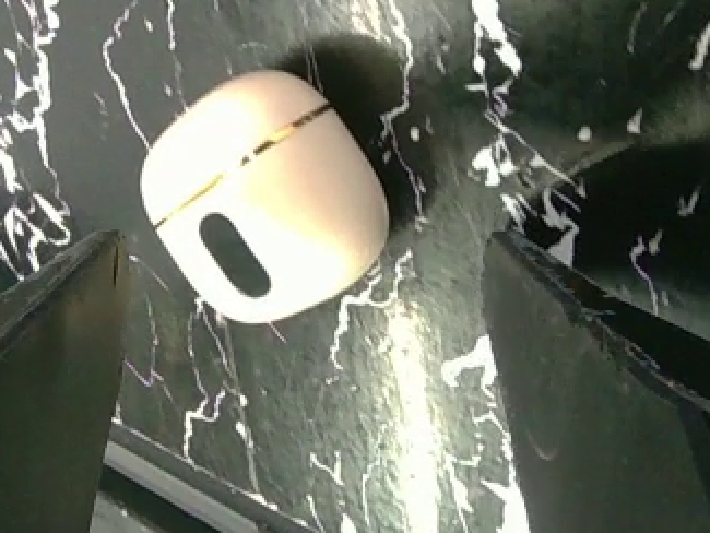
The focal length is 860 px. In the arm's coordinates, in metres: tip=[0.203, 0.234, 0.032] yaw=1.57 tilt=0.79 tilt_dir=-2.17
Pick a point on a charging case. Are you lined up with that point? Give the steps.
Charging case: at (265, 204)
Going straight down, the gripper lands at: (310, 246)
Offset right in the image ≈ -0.007 m
Offset up in the image ≈ 0.008 m
Image right, in the arm's axes = (cos(yaw), sin(yaw)) = (cos(1.57), sin(1.57)) = (0.001, 1.000)
Image up, in the arm's axes = (-sin(yaw), cos(yaw)) = (-1.000, 0.001)
Move = offset right × image right + offset up × image up = -0.007 × (0.001, 1.000) + 0.008 × (-1.000, 0.001) = (-0.008, -0.007) m
Goal = tip + move = (0.203, 0.234) + (-0.008, -0.007) = (0.195, 0.227) m
Distance to move = √((-0.008)² + (-0.007)²) = 0.011 m
Lined up (within 0.02 m)? 0.011 < 0.02, so yes
